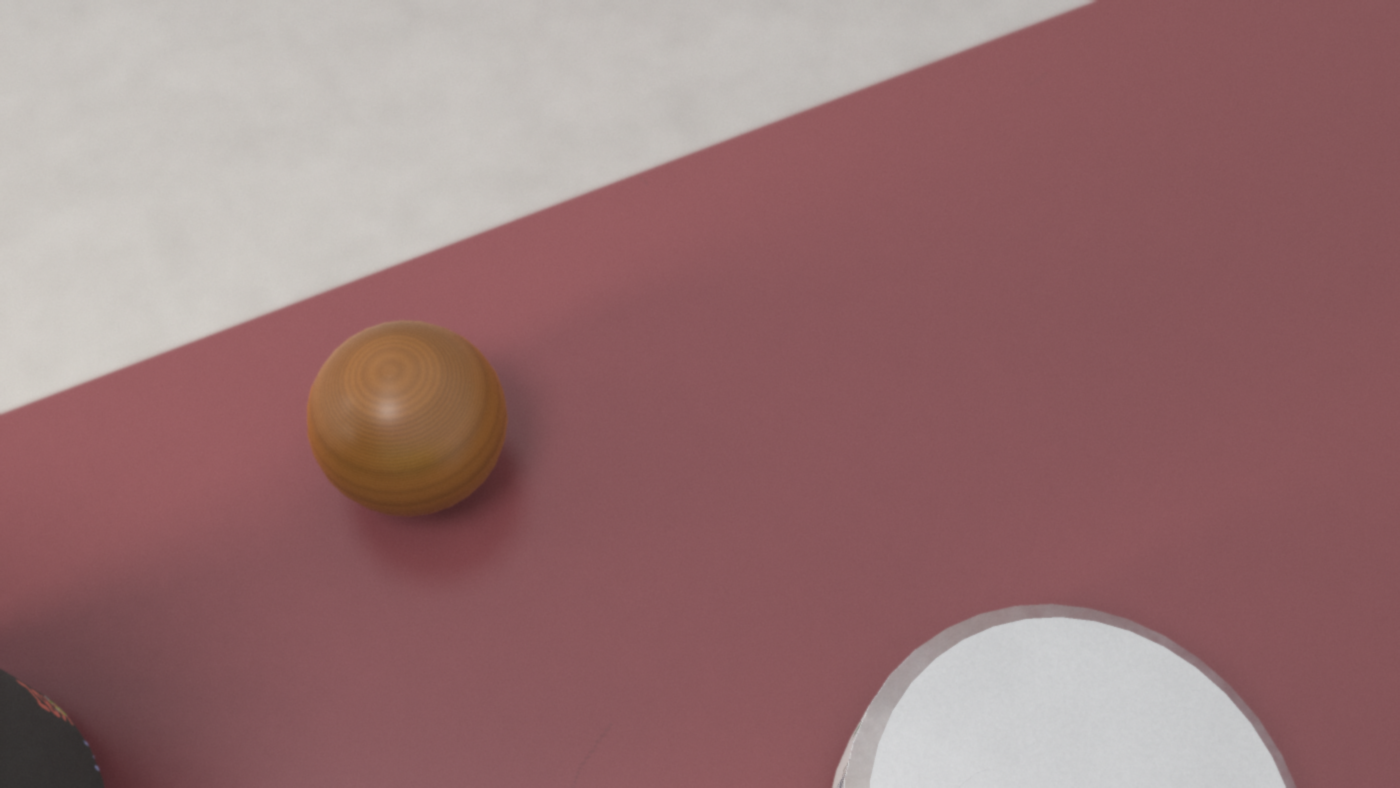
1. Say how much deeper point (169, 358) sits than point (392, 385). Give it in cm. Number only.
4.9
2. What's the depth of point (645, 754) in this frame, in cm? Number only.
26.2
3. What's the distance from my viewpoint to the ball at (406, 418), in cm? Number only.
25.3
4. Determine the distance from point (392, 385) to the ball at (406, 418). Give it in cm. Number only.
0.7
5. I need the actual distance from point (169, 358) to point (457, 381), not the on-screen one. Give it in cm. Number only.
8.9
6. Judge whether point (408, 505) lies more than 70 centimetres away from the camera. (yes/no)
no
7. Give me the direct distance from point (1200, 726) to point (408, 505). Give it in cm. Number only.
16.1
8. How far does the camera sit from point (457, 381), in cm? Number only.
25.9
